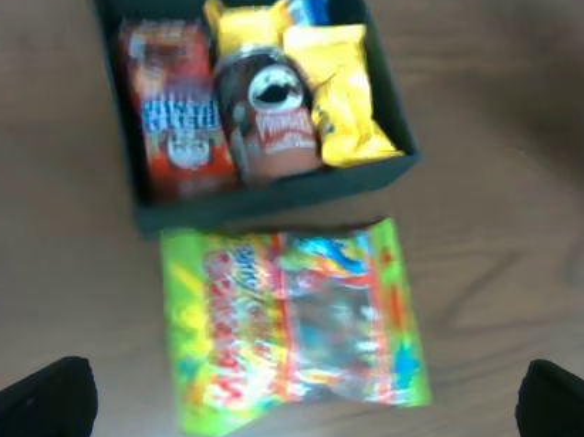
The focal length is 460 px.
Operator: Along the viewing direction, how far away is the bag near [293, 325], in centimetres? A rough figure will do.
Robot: approx. 32cm
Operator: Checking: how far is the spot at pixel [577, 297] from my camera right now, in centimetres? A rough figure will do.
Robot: approx. 41cm
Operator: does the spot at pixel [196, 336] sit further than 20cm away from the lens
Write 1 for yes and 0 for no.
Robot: 1
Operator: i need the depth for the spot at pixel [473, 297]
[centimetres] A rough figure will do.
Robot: approx. 39cm
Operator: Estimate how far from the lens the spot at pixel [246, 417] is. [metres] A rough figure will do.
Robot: approx. 0.31m
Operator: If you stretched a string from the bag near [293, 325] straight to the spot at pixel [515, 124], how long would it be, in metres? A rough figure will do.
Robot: approx. 0.30m
